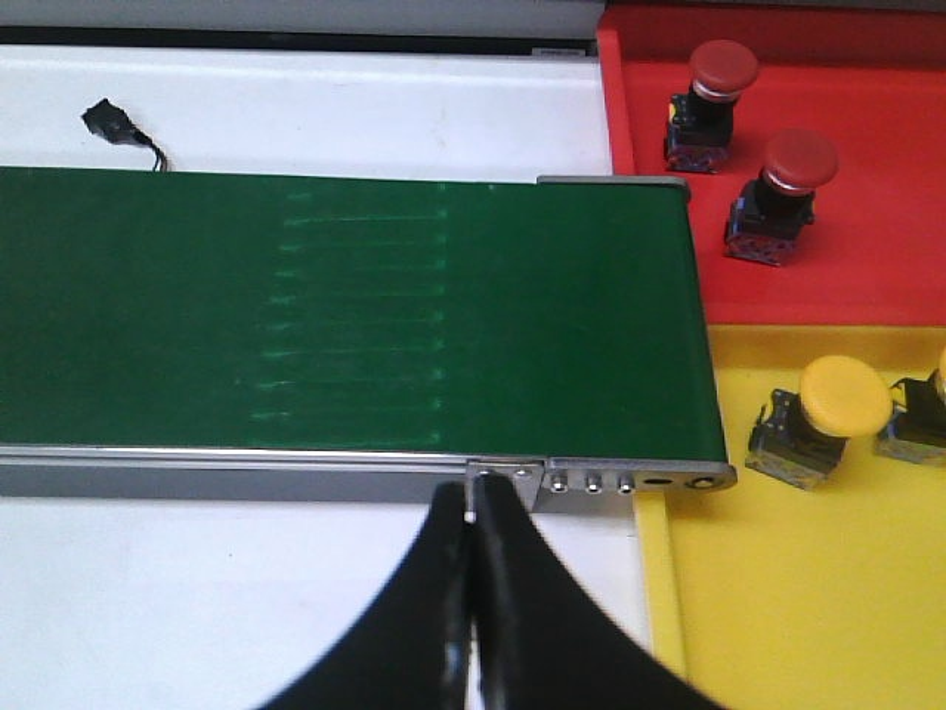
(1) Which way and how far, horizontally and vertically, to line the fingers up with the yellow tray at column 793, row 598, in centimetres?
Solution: right: 14.7, then down: 15.9
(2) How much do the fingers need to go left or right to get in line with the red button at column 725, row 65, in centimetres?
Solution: right: 14.0
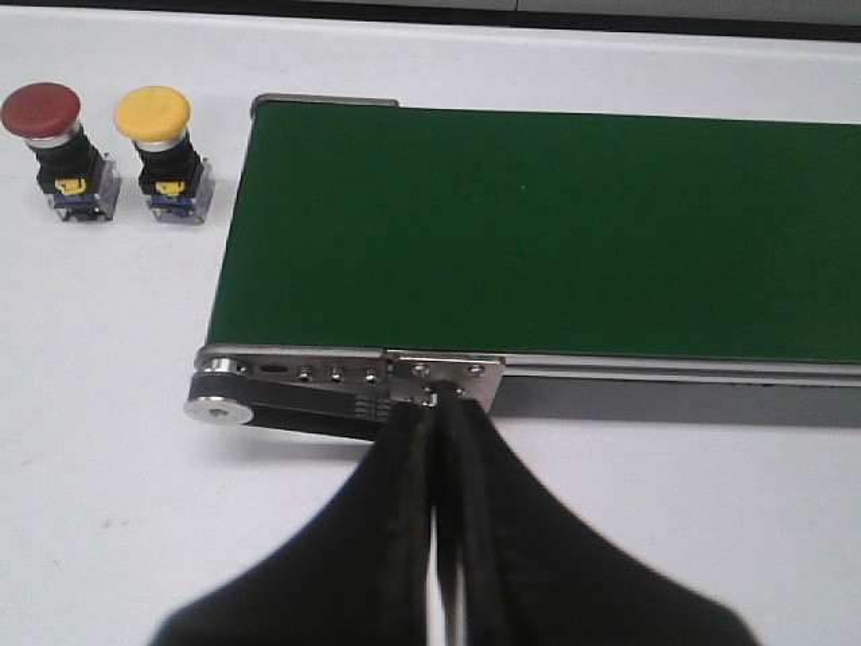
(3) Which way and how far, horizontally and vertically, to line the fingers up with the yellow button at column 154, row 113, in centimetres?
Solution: left: 14.0, then up: 3.9
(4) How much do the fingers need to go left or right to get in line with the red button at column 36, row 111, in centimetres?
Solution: left: 19.7
